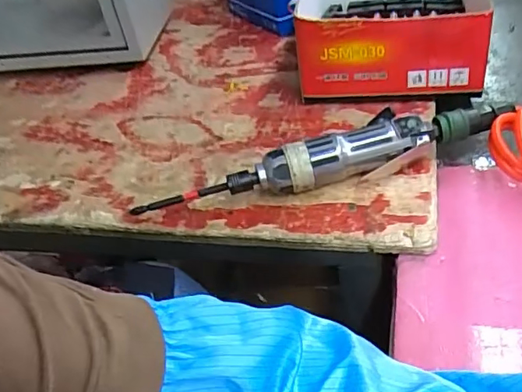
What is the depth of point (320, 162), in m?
0.43
